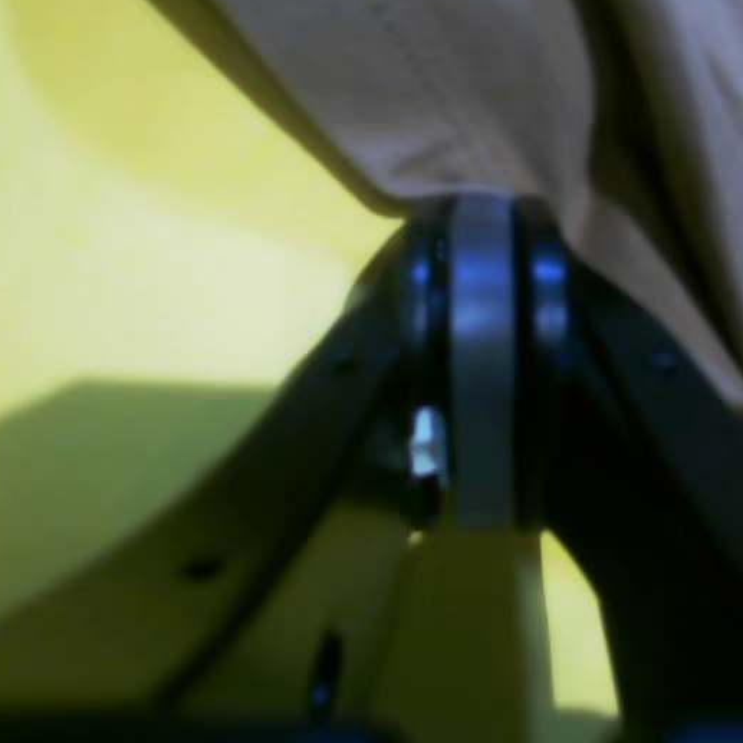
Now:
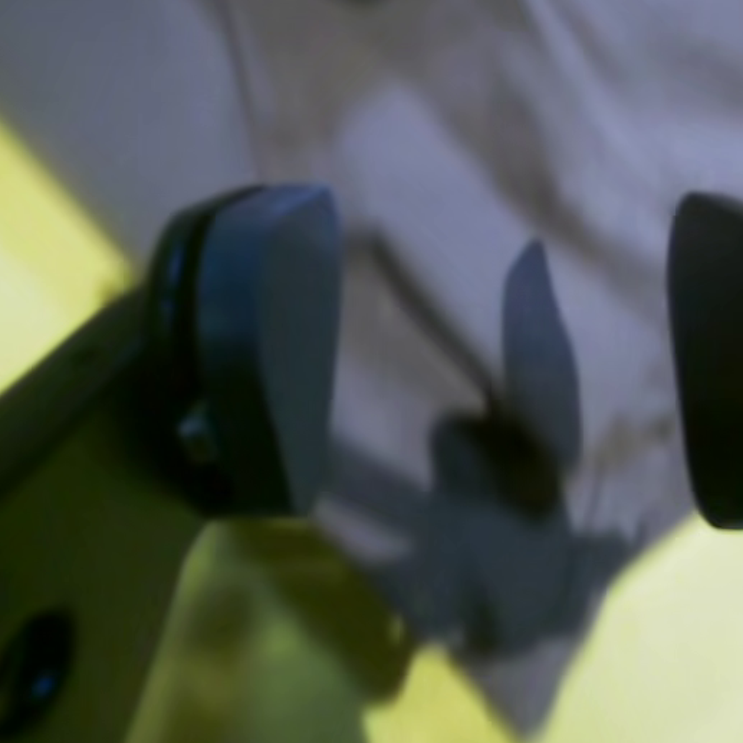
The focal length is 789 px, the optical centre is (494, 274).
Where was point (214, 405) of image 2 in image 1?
on the gripper
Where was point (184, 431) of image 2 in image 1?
on the gripper
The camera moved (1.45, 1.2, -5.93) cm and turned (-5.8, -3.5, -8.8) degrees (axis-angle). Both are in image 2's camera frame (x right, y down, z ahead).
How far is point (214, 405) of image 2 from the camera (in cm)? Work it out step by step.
Match in image 1: it moves with the camera, so can't triangulate
Depth ≈ 8.4 cm
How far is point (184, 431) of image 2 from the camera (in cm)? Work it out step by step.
Match in image 1: it moves with the camera, so can't triangulate
Depth ≈ 8.5 cm
